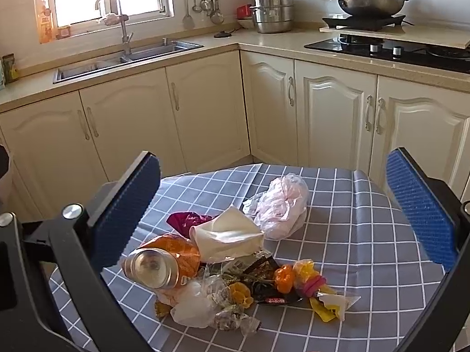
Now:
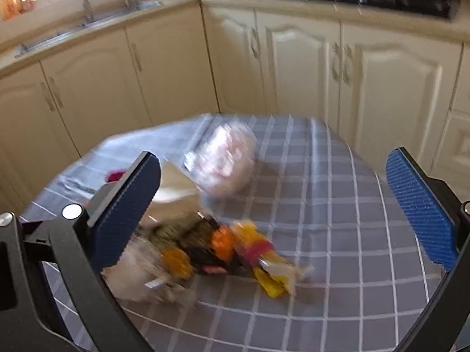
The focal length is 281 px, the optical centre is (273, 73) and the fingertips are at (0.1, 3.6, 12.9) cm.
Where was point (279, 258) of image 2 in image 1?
[332, 290]
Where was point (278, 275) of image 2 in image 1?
[331, 304]
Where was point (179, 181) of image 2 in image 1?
[245, 225]
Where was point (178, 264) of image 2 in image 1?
[240, 296]
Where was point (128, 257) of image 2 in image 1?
[198, 290]
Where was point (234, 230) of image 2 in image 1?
[295, 267]
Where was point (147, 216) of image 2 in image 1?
[214, 255]
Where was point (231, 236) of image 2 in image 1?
[293, 273]
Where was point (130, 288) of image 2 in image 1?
[198, 317]
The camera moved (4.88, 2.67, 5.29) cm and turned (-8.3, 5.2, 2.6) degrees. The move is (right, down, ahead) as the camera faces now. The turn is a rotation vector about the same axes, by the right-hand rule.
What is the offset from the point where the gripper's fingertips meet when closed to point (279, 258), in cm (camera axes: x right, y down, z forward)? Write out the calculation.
Same point in image 1: (332, 290)
Lens distortion: too large to triangulate
Depth: about 23.5 cm
Right of the camera: about 0.6 cm
Down from the camera: about 18.5 cm
From the fingertips = (right, down, depth) - fingertips = (0.6, 18.5, 23.5) - (0.1, 3.6, 12.9) = (0.5, 14.9, 10.6) cm
Between the fingers? no
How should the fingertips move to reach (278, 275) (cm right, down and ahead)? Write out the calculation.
Same point in image 1: (331, 304)
Lens distortion: too large to triangulate
Depth: about 21.6 cm
Right of the camera: about 0.5 cm
Down from the camera: about 19.3 cm
From the fingertips = (right, down, depth) - fingertips = (0.5, 19.3, 21.6) - (0.1, 3.6, 12.9) = (0.4, 15.7, 8.7) cm
Between the fingers? no
